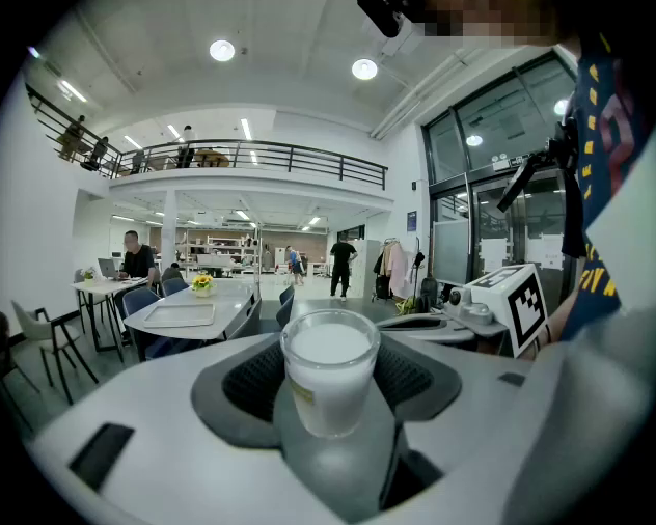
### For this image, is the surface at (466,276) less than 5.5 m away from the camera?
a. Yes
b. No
a

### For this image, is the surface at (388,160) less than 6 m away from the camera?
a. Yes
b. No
a

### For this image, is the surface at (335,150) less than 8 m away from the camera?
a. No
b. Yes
b

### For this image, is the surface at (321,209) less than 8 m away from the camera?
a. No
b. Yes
b

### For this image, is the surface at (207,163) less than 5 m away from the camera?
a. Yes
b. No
a

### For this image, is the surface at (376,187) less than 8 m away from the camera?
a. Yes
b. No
a

